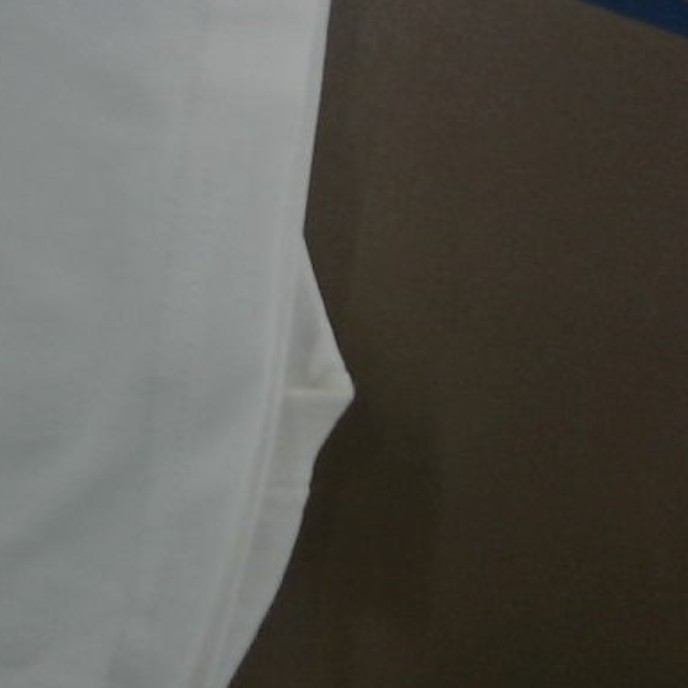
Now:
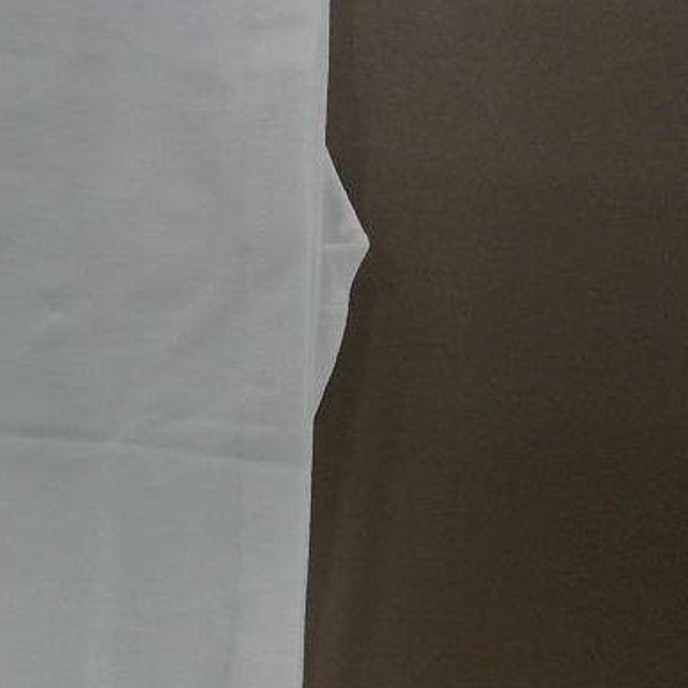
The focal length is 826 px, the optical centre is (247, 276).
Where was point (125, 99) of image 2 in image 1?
out of view
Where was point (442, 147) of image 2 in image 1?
[467, 252]
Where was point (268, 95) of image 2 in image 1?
[224, 132]
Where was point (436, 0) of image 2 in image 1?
[482, 31]
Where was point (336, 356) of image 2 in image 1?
[279, 571]
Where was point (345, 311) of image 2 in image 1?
[302, 499]
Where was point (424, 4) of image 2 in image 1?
[465, 33]
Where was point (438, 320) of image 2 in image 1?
[436, 521]
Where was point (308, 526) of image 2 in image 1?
out of view
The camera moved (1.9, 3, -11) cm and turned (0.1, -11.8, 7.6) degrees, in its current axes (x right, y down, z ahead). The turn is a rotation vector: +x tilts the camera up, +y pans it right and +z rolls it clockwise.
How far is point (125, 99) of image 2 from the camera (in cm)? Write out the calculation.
Match in image 1: out of view, so can't triangulate
Depth ~ 27.8 cm
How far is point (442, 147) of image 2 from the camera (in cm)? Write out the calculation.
Match in image 1: (467, 252)
Lens distortion: small
Without the rotation = (467, 252) rotated by (-0.1, 11.8, -7.6) degrees = (656, 208)
Disparity in x = 656 - 442 = 214 px
Pixels from centre = 656 - 247 = 409 px
Depth = (focal length * move right - pixels from centre * move ahead) / disparity = (826 * 1.9 - 409 * (-11)) / 214 = (1569.4 - (-4499)) / 214 = 6068.4 / 214 = 28.4 cm
